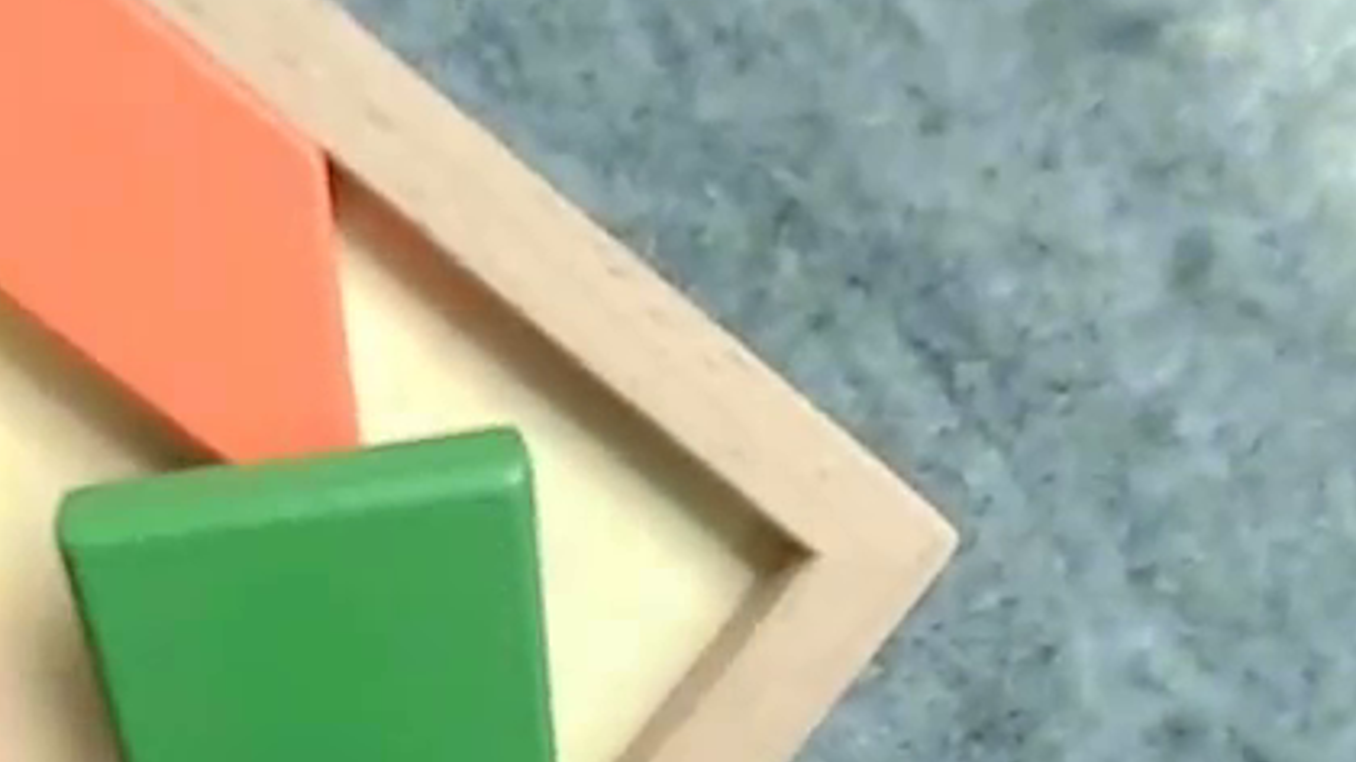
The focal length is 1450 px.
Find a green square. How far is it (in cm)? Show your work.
Position in the image: (314, 624)
Edge pixels: (104, 685), (539, 628)
Apparent size = √((539 - 104)² + (685 - 628)²) = 439 px
Physical size ≈ 3.4 cm
Depth = focal length · physical size / apparent size = 1450 · 3.4 / 439 = 11.2 cm
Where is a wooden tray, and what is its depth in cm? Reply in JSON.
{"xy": [731, 550], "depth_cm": 13.1}
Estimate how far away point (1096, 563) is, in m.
0.136
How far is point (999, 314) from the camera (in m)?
0.133
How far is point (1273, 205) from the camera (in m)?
0.134
